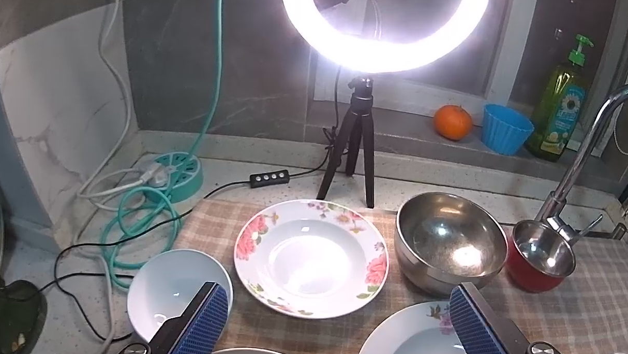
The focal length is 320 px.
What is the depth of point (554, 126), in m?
0.53
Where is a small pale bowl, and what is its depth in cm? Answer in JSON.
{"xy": [162, 289], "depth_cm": 28.4}
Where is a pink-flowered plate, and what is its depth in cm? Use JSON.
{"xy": [311, 259], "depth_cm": 38.8}
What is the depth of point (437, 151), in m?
0.58
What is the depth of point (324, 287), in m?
0.36
